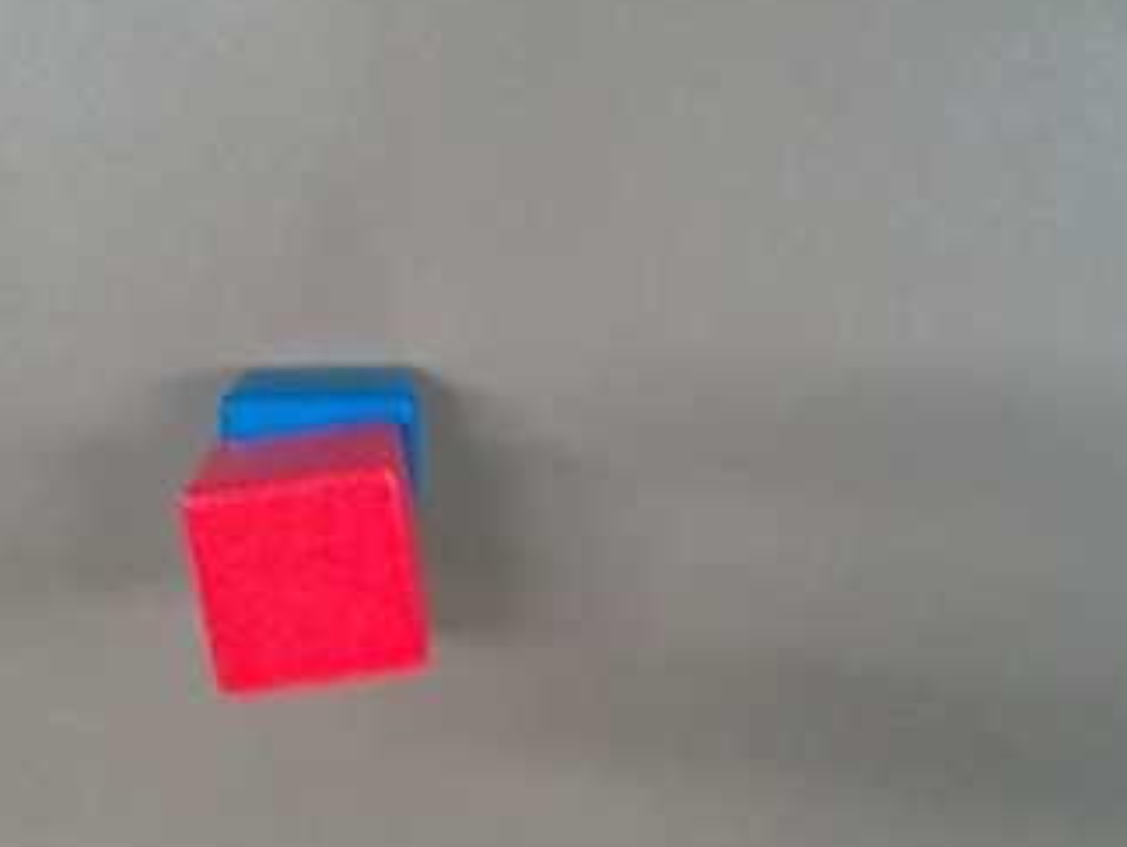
Width-wise, the red block near column 295, row 516 comes in at 4.9cm.
The range from the camera to the red block near column 295, row 516 is 30.3cm.
Going straight from the blue block near column 281, row 400 to the red block near column 295, row 516 covers 5.1cm.
